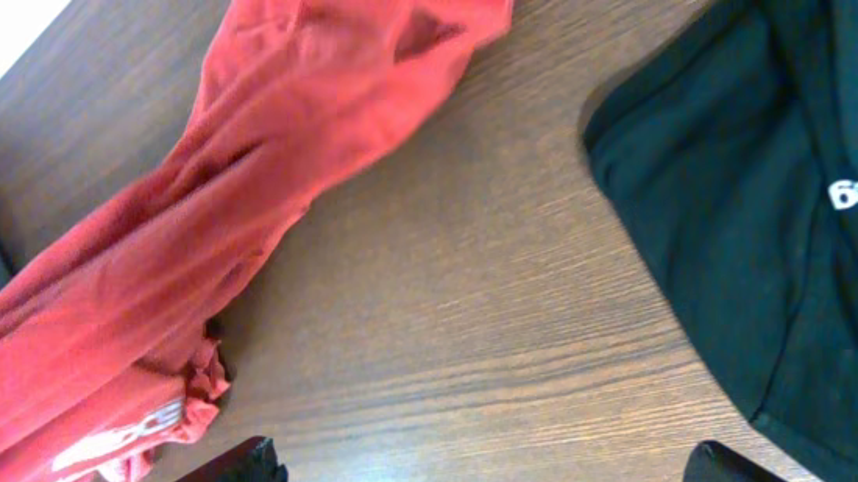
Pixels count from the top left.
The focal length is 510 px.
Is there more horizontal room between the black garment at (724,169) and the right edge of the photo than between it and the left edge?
no

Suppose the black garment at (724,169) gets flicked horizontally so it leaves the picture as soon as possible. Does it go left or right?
right

